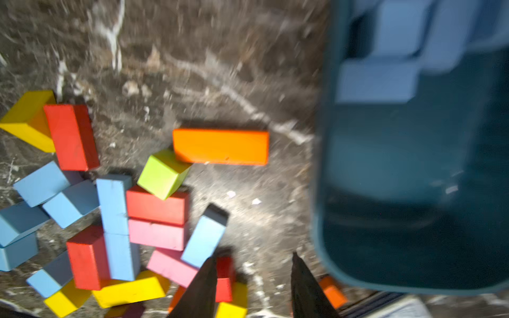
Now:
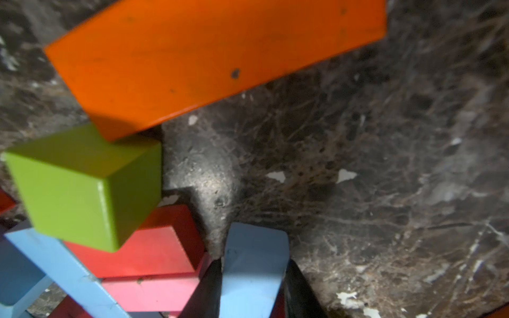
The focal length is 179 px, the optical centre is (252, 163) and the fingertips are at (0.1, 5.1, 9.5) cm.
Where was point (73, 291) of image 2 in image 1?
[107, 220]
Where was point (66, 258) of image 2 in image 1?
[119, 200]
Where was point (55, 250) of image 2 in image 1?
[117, 194]
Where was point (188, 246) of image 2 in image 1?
[184, 212]
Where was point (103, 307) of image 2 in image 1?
[118, 235]
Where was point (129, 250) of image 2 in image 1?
[156, 205]
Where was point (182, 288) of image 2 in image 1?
[172, 232]
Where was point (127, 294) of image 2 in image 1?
[139, 230]
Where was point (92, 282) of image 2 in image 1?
[123, 217]
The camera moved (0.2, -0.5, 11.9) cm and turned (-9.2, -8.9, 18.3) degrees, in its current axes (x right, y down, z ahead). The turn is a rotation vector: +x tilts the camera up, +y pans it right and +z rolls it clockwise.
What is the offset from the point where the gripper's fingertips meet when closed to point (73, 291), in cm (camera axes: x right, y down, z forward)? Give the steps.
Match in image 1: (107, 220)
Lens distortion: small
Without the rotation = (107, 220) rotated by (9.2, 8.9, -18.3) degrees = (170, 218)
Disparity in x = 170 − 73 = 97 px
Pixels from centre = 170 − 252 = -82 px
Depth = (focal length × move right − pixels from centre × move ahead) ÷ disparity = (179 × 0.2 − (-82) × 11.9) ÷ 97 = (35.8 − (-975.8)) ÷ 97 = 1011.6 ÷ 97 = 10.4 cm
Right of the camera ≈ -10.5 cm
Down from the camera ≈ 7.0 cm
Offset = (right, down, depth) − fingertips = (-10.5, 7.0, 10.4) − (0.1, 5.1, 9.5) = (-10.6, 1.9, 0.9) cm
Would the fingertips close on that exact spot? no
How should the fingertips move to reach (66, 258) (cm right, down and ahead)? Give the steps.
Match in image 1: (119, 200)
Lens distortion: small
Without the rotation = (119, 200) rotated by (9.2, 8.9, -18.3) degrees = (172, 200)
Disparity in x = 172 − 66 = 106 px
Pixels from centre = 172 − 252 = -80 px
Depth = (focal length × move right − pixels from centre × move ahead) ÷ disparity = (179 × 0.2 − (-80) × 11.9) ÷ 106 = (35.8 − (-952)) ÷ 106 = 987.8 ÷ 106 = 9.3 cm
Right of the camera ≈ -9.7 cm
Down from the camera ≈ 4.6 cm
Offset = (right, down, depth) − fingertips = (-9.7, 4.6, 9.3) − (0.1, 5.1, 9.5) = (-9.8, -0.5, -0.2) cm
Would the fingertips close on that exact spot? no
